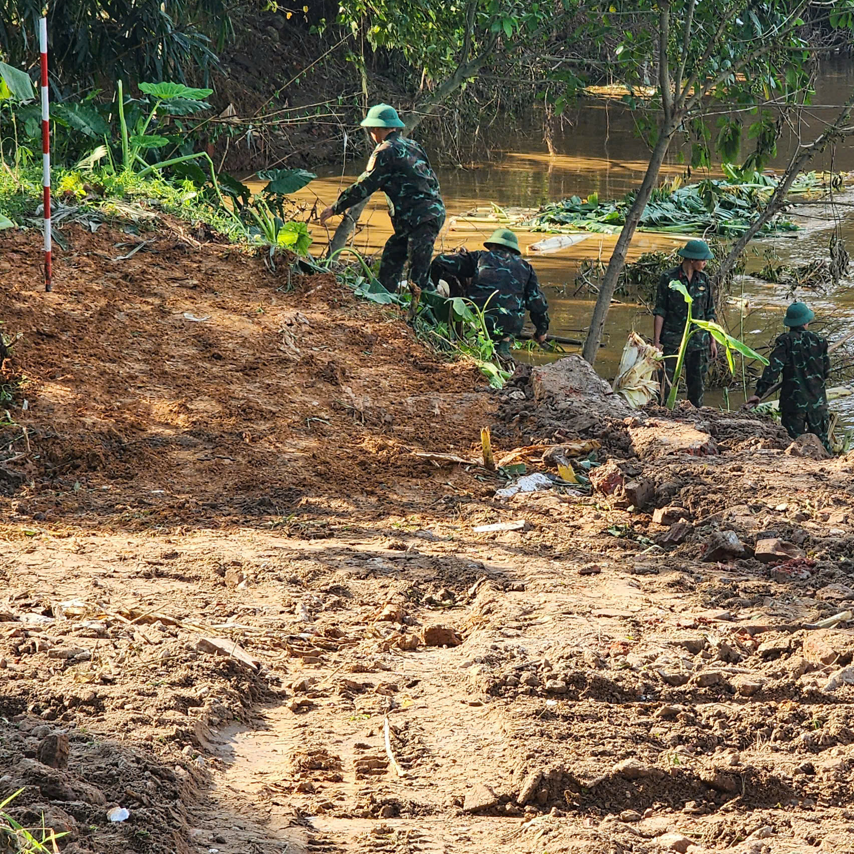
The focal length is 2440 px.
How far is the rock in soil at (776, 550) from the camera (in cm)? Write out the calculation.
Endpoints: (754, 555), (803, 551)
Physical size ~ 21.4 cm
Size in pixels = sqrt((803 - 754)**2 + (555 - 551)**2) = 49 px
Distance = focal length * physical size / size in pixels = 2440 * 21.4 / 49 = 1065.6 cm
